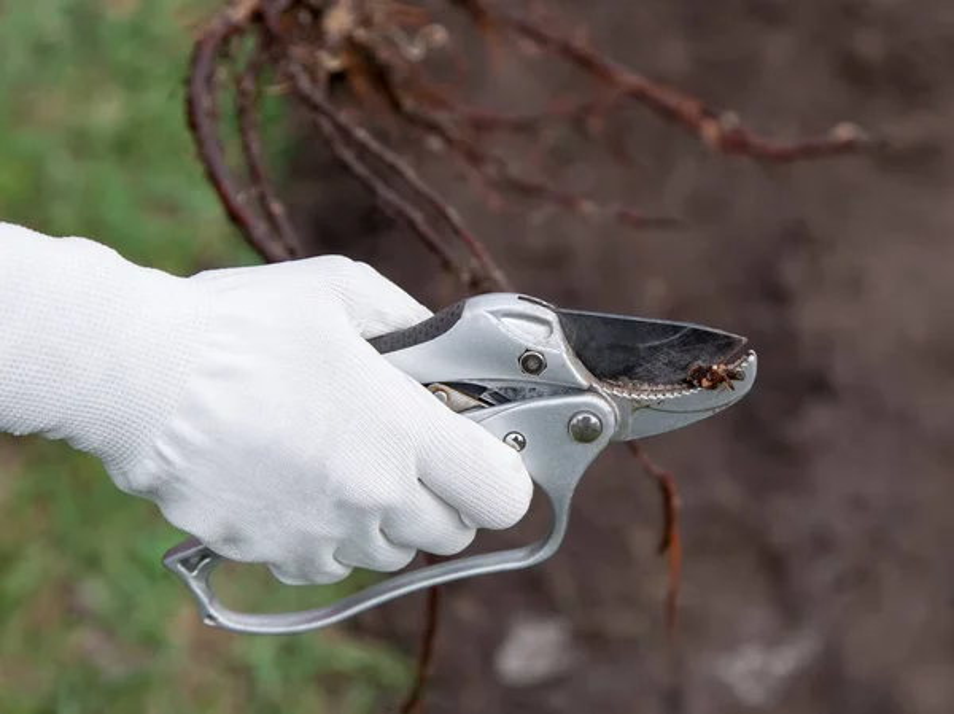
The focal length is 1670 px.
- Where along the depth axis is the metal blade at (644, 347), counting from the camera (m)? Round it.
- 0.54 m
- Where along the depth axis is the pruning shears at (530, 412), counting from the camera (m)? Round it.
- 0.55 m
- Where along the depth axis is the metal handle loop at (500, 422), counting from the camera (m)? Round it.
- 0.55 m
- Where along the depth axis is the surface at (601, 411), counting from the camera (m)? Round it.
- 0.54 m
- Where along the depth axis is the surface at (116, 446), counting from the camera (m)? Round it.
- 0.54 m
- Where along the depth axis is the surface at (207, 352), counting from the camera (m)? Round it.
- 0.54 m
